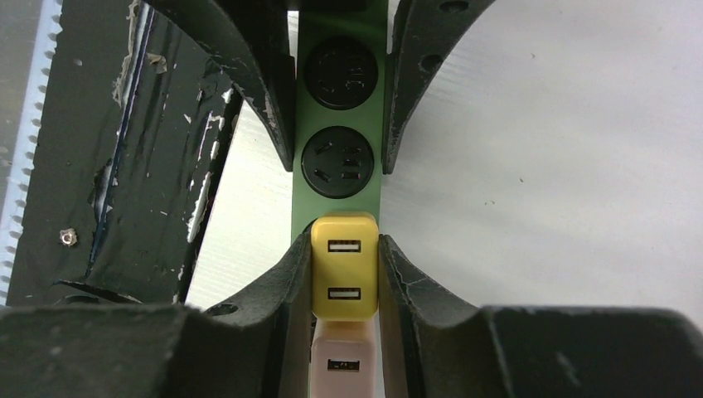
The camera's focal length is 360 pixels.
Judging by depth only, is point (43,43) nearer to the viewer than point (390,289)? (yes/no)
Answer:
no
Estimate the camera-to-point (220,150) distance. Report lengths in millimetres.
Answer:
221 mm
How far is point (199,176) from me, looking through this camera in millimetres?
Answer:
223 mm
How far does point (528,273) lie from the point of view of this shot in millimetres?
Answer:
216 mm
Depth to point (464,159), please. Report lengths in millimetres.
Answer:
211 mm
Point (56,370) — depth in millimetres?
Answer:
31 mm
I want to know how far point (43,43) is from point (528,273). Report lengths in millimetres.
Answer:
328 mm
